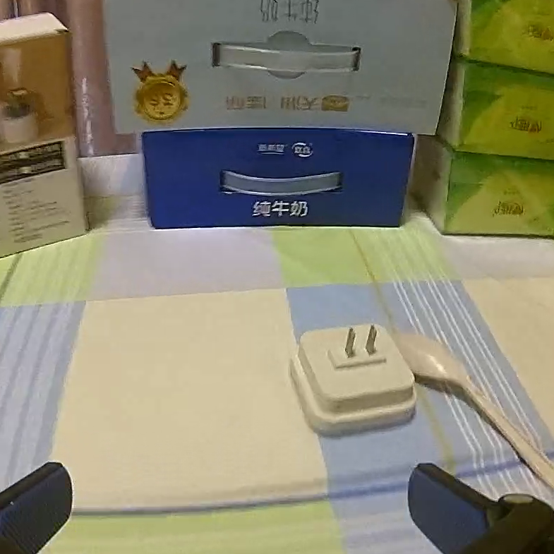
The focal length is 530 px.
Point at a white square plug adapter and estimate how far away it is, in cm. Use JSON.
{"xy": [353, 378], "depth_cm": 27.6}
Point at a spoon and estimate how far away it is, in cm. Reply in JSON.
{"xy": [431, 363], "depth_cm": 30.5}
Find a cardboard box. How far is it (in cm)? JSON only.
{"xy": [200, 50], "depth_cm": 34.4}
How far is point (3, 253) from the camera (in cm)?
40.4
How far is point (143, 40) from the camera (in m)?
0.334
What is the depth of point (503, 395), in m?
0.303
